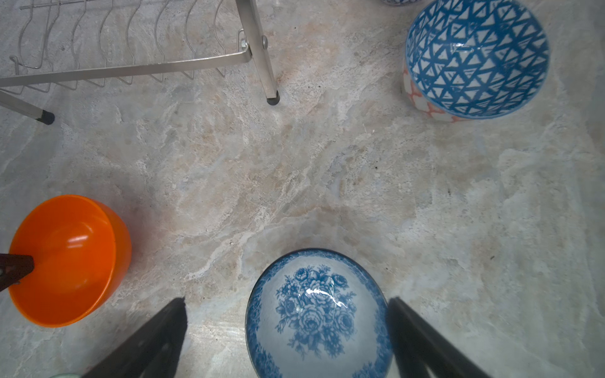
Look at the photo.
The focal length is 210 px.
The lateral offset of the blue floral bowl near (316, 326) from the gripper fingertips is 3.2 cm to the right.
Right now, the plain orange bowl near (74, 237) is 28.3 cm from the gripper tips.
In the wrist camera frame, the gripper points at the blue floral bowl near (316, 326) by going down.
Along where the gripper points, the separation between its tips and the blue floral bowl near (316, 326) is 6.9 cm.
